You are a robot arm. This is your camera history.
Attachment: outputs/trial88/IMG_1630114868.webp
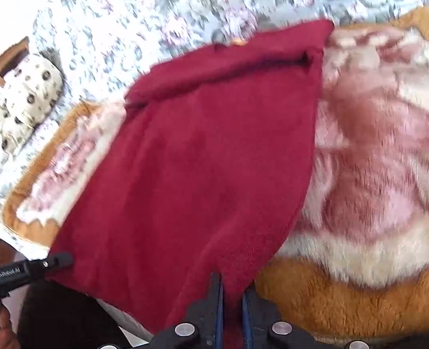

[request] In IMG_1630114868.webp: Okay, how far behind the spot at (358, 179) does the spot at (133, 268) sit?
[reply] The gap is 6.4 cm.
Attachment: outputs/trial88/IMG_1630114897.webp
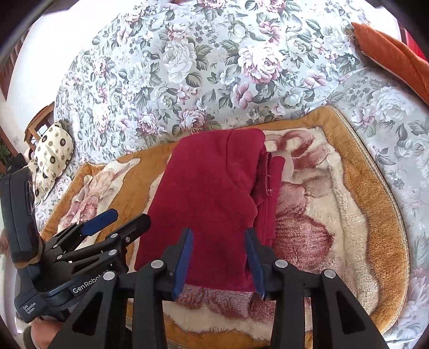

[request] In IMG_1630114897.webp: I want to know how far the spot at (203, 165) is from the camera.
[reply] Its depth is about 22.7 cm.
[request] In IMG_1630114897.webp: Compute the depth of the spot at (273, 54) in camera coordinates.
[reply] 29.0 cm, roughly.
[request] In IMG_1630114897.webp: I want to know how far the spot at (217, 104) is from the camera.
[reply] The spot at (217, 104) sits about 39.4 cm away.
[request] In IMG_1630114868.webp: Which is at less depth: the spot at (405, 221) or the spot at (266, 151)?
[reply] The spot at (405, 221).
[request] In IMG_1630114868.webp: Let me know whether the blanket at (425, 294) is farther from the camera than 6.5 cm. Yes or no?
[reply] yes
